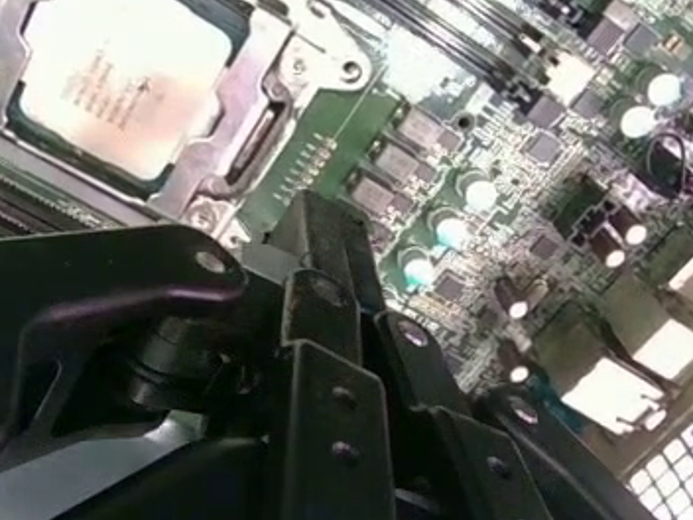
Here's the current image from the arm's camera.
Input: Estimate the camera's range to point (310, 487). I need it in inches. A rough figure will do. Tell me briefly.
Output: About 3 inches from the camera.
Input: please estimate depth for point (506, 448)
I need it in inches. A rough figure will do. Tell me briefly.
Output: Somewhere near 4 inches.
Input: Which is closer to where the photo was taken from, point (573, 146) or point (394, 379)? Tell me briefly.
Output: Should be point (394, 379).
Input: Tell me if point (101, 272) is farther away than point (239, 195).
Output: No.
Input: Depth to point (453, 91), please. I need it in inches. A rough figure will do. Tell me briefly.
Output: Roughly 8 inches from the viewpoint.
